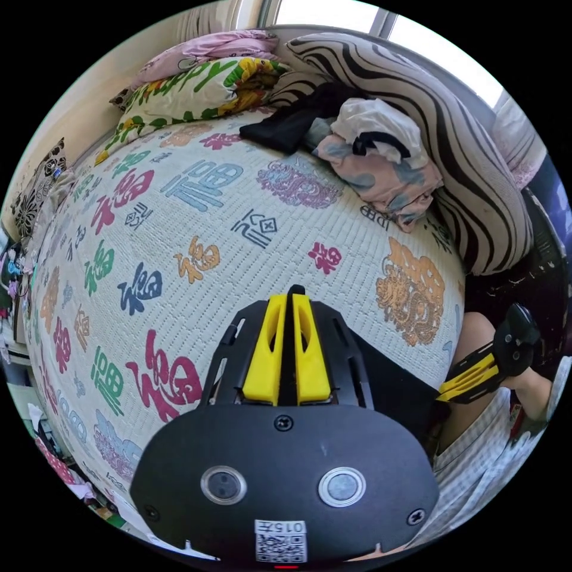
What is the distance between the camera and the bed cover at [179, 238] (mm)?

It's about 209mm away.

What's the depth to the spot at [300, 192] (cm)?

26.5cm from the camera.

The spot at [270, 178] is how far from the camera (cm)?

Maybe 26.8cm.

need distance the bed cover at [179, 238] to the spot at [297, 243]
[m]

Roughly 0.175m.

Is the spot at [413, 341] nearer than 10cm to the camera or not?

no

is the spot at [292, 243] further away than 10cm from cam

yes

